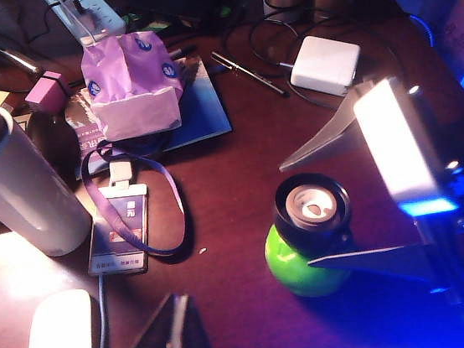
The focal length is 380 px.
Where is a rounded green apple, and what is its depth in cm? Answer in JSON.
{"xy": [297, 263], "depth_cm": 32.8}
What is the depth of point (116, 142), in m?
0.486
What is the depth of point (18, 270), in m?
0.418
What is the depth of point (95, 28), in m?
0.608
